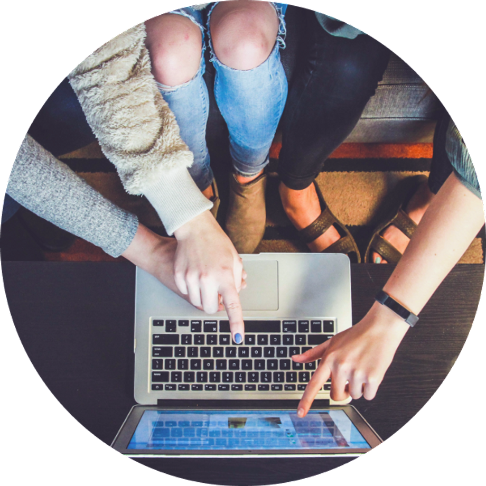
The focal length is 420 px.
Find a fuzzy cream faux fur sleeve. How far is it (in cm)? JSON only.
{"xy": [138, 127], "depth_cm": 61.9}
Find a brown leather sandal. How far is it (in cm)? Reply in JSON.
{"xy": [395, 220], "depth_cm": 72.7}
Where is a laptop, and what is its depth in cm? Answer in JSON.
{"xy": [246, 373], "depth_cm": 65.2}
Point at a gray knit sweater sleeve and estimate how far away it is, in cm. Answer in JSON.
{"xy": [67, 199], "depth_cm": 64.2}
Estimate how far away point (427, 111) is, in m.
0.711
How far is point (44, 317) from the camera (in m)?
0.652
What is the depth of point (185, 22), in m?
0.656
